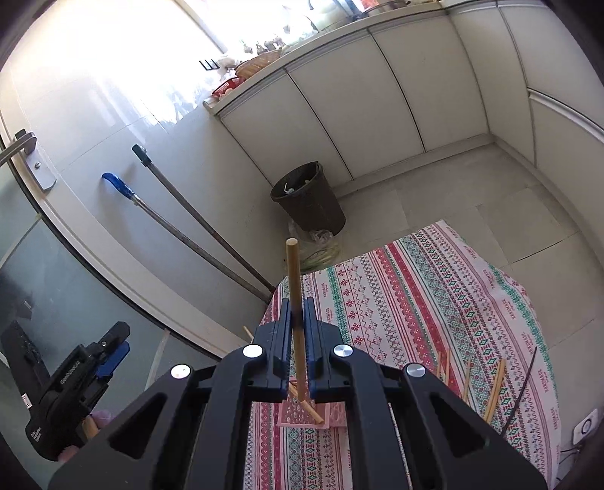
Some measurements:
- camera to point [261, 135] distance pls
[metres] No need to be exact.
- Looks like 1.02 metres.
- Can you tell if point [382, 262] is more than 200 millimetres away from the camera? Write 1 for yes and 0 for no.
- 1
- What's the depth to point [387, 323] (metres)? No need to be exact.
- 0.37 metres from the camera.
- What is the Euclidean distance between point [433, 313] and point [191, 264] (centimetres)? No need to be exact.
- approx 63 centimetres
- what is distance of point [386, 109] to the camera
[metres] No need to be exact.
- Roughly 0.84 metres.
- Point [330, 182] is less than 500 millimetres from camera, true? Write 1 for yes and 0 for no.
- 0
